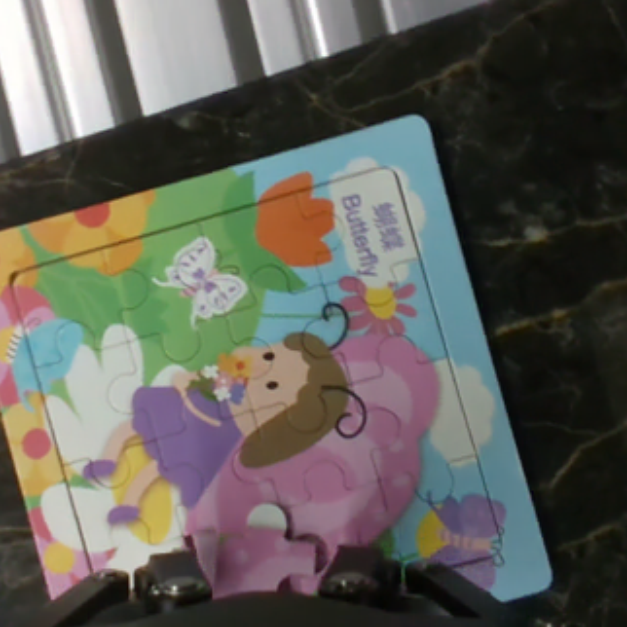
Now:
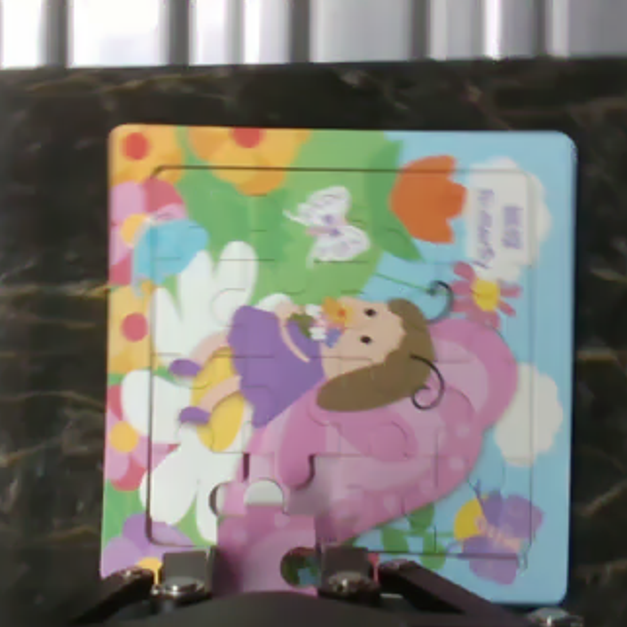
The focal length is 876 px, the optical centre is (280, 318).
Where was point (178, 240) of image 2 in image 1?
[54, 342]
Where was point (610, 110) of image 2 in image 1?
[456, 72]
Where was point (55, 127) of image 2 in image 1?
out of view
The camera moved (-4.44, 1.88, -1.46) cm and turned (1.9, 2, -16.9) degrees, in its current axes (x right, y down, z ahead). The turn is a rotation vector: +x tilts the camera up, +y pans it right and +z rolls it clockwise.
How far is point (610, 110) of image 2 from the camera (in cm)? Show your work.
In image 1: (456, 72)
Lens distortion: small
Without the rotation = (456, 72) rotated by (-1.9, -2, 16.9) degrees = (482, 161)
Shift in x = 482 - 610 = -128 px
Pixels from centre = 482 - 280 = 202 px
Depth = (focal length · move right - pixels from centre · move ahead) / shift = (876 · (-4.44) - 202 · (-1.46)) / (-128) = (-3889.44 - (-294.92)) / (-128) = -3594.52 / (-128) = 28.1 cm
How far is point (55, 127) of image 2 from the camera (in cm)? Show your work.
In image 1: out of view, so can't triangulate
Estimated depth ≈ 28.7 cm
